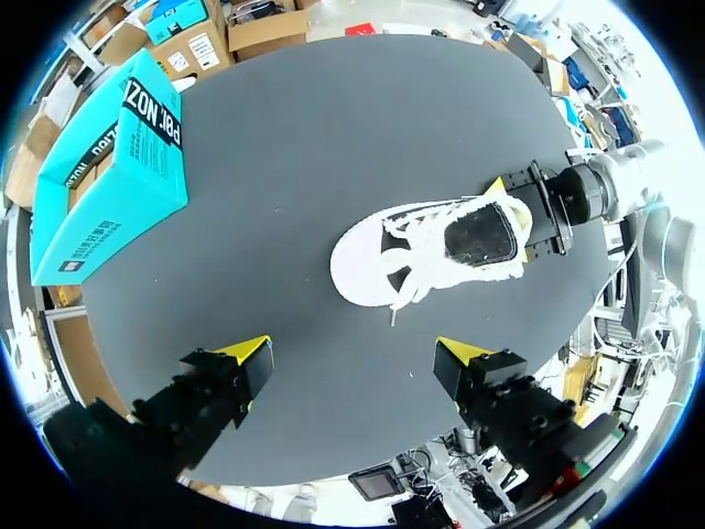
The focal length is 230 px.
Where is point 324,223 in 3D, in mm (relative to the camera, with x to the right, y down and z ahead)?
(-34, -41, 260)

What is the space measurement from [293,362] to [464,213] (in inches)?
9.49

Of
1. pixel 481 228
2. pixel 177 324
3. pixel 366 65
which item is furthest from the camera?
pixel 366 65

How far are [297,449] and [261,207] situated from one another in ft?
1.09

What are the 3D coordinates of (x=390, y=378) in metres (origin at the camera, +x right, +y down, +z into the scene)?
(0.045, 0.149, 0.261)

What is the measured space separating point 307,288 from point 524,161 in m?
0.41

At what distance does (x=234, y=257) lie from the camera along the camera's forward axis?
247mm

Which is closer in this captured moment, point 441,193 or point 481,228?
point 481,228

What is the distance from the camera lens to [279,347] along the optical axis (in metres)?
0.25

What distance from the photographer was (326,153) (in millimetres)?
263

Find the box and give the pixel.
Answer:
(105, 176)

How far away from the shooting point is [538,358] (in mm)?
293

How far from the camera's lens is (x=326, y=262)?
0.26 m

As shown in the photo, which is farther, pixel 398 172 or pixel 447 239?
pixel 398 172

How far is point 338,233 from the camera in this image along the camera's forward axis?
26.1 centimetres

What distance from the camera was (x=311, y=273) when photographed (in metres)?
0.26

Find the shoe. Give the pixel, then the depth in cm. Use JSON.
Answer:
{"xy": [441, 248], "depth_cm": 18.3}

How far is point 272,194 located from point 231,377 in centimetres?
22.8

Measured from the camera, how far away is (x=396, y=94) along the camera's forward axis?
0.911ft
